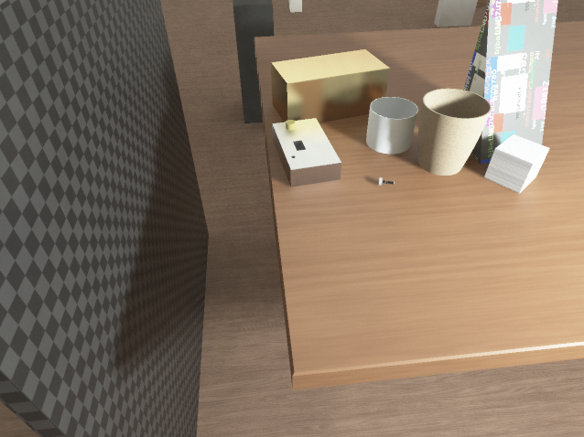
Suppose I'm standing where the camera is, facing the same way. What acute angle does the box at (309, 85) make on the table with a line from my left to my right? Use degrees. 19
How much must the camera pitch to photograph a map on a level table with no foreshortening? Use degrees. 48
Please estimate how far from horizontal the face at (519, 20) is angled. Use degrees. 68
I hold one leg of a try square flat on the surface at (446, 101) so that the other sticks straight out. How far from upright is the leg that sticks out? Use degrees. 86
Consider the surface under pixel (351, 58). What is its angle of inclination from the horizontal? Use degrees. 0
